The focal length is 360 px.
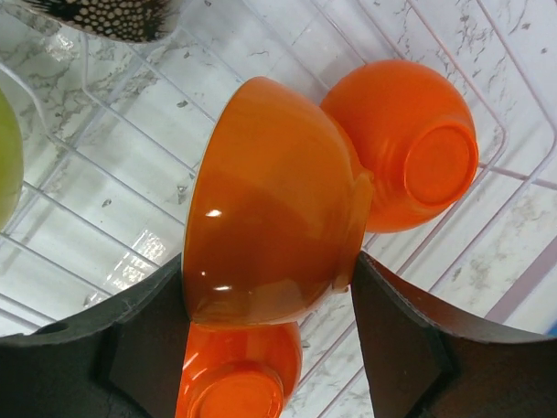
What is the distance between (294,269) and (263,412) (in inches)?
4.75

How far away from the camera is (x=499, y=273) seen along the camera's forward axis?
33.3cm

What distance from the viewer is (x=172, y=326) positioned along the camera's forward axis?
11.0cm

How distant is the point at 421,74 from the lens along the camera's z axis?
0.200m

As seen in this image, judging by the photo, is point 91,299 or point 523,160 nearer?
point 91,299

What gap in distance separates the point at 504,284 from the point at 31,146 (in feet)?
1.306

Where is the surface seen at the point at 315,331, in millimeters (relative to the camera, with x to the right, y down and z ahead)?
(30, 102, 296)

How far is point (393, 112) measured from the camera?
0.190 meters

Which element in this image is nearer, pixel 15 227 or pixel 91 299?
pixel 15 227

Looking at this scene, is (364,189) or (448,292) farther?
(448,292)

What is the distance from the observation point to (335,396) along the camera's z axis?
0.324 m

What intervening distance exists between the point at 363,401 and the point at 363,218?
0.270 meters

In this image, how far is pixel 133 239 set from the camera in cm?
23.5

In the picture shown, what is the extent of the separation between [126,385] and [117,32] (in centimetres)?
10.6

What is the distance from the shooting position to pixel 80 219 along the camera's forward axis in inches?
8.76

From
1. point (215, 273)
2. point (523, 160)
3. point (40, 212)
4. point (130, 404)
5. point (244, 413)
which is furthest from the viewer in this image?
point (523, 160)

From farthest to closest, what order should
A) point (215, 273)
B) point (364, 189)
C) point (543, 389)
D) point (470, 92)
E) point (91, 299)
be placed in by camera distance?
point (470, 92)
point (91, 299)
point (364, 189)
point (215, 273)
point (543, 389)

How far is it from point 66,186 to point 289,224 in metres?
0.163

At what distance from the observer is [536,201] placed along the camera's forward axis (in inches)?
12.58

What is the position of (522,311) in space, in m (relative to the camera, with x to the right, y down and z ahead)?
(0.247, 0.103, 0.358)

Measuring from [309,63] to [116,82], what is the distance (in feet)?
0.391

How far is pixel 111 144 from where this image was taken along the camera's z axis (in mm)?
215

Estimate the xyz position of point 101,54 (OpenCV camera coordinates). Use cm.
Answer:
(-10.0, -8.8, 20.1)
